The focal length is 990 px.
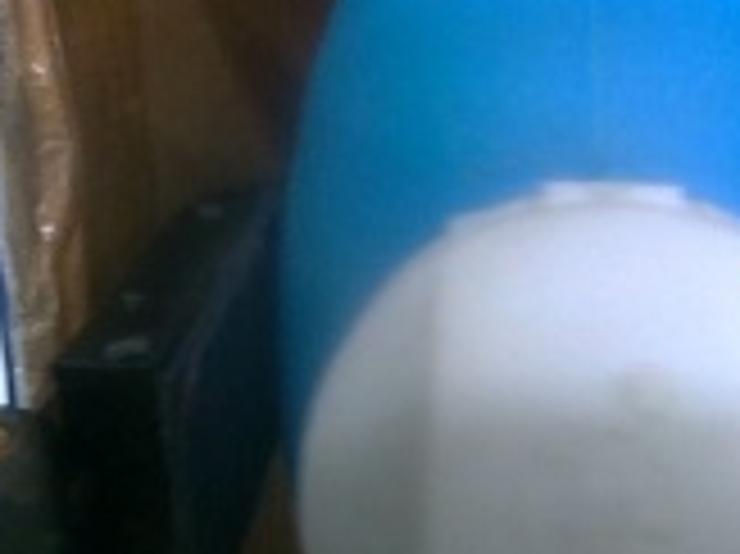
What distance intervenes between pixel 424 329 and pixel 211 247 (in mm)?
28

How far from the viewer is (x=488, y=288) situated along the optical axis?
0.209 ft

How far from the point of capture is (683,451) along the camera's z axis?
5.8 centimetres

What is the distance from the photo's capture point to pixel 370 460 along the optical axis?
0.064 m

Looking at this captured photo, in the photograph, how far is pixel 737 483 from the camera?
0.058 meters

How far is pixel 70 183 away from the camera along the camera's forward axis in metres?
0.090

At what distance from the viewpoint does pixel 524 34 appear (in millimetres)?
74

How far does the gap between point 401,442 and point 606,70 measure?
31mm

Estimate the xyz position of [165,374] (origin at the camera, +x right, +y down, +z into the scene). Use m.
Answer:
(-0.014, 0.006, 0.069)

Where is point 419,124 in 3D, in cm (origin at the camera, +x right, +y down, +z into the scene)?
(0.4, -1.2, 7.5)

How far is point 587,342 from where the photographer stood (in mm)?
60

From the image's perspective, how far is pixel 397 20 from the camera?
0.081 meters

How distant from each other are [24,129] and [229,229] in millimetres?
19

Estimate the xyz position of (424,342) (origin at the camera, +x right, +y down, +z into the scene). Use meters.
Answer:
(0.004, 0.004, 0.063)

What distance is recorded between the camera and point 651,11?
0.240 feet

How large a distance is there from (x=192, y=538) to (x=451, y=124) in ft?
0.116

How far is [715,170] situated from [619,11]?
1.5 cm

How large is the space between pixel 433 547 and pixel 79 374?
0.088 ft
